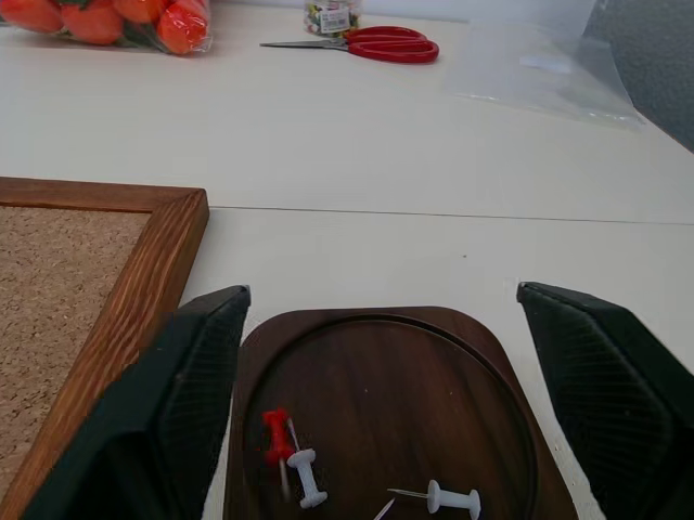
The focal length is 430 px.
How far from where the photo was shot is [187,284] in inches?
6.95

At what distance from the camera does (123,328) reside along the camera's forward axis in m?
0.142

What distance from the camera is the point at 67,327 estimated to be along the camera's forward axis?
142mm

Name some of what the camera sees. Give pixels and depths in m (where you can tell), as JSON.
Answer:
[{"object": "tray", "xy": [488, 346], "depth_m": 0.154}, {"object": "table", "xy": [358, 142]}]

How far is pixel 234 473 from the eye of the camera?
0.116 m

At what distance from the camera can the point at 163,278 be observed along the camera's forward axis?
0.159 metres

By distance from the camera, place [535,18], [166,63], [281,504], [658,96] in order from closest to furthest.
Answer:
[281,504] → [166,63] → [658,96] → [535,18]

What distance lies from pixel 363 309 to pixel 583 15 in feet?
1.888

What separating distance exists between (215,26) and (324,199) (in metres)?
0.324

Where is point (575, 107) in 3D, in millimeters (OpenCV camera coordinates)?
(203, -131, 360)

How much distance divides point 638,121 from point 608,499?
1.255 ft

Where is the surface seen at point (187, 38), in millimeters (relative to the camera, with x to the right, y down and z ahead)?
(-127, -187, 356)

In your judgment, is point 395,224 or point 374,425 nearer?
point 374,425

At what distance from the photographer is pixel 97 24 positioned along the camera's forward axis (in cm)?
35.2

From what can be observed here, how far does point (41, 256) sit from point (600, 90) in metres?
0.456

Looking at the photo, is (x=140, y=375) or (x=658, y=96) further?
(x=658, y=96)

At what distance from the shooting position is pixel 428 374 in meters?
0.144

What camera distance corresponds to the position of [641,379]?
62 mm
